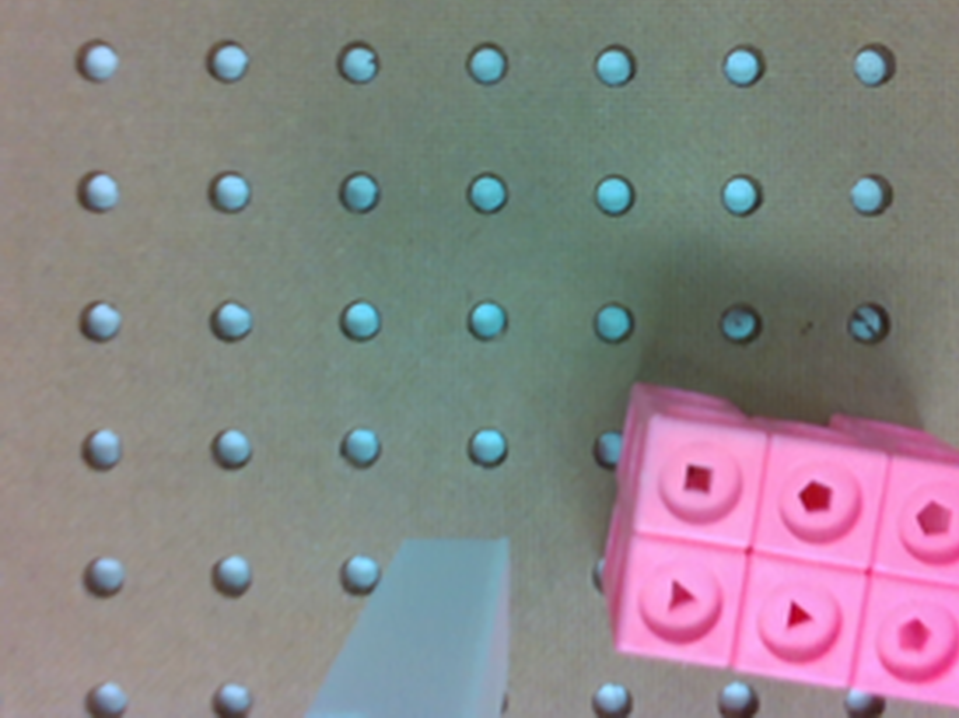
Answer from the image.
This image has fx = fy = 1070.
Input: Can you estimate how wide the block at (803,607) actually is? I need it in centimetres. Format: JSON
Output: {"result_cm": 1.9}
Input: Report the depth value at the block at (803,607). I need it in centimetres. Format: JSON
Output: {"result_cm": 17.8}
